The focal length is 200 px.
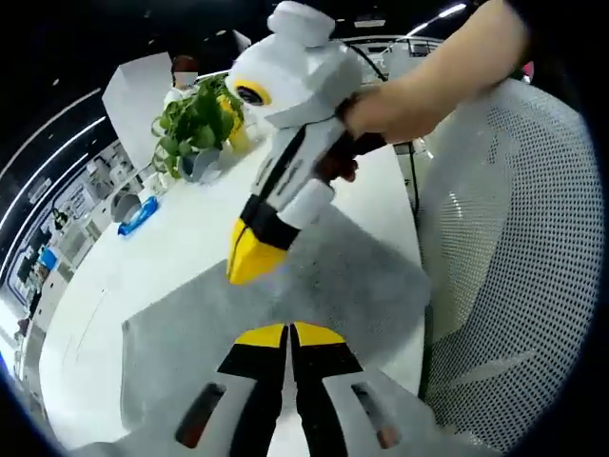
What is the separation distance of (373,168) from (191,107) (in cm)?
52.4

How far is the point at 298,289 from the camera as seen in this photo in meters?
0.199

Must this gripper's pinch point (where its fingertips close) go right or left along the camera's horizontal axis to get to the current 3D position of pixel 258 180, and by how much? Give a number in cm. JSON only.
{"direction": "left", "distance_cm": 3.0}

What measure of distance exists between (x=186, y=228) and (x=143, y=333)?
0.737ft

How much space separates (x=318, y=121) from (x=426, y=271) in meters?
0.173

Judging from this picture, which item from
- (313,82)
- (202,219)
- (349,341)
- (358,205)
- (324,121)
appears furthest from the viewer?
(202,219)

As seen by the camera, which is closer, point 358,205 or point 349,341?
point 349,341

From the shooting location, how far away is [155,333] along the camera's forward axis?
19.1 cm

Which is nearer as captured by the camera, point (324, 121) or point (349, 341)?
point (324, 121)

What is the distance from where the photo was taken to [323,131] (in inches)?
4.31

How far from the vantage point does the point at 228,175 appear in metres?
0.498

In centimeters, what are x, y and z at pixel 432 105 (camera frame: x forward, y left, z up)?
(10.0, -9.9, 9.3)

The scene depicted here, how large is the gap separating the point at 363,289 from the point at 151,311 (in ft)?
0.938

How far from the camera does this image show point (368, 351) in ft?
0.442

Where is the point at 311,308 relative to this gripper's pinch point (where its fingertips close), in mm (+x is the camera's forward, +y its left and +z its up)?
(55, -16, -22)

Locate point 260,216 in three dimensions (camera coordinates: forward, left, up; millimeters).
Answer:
(133, 25, 10)

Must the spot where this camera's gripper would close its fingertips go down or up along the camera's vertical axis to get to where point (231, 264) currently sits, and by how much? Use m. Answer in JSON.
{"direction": "up", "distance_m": 0.025}

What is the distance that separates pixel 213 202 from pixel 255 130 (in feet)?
1.331

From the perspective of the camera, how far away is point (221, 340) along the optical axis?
17.3 cm

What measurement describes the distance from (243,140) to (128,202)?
16.72 inches

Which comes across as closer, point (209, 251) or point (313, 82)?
point (313, 82)

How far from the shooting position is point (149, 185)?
1.904 ft

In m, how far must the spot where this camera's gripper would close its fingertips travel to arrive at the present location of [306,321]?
0.057

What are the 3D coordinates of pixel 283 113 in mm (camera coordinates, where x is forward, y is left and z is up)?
(120, 10, 80)

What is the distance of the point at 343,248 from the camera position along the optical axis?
22.2 centimetres

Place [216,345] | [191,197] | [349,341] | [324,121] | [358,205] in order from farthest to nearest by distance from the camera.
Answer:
[191,197] → [358,205] → [216,345] → [349,341] → [324,121]

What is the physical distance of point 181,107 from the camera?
0.456 m
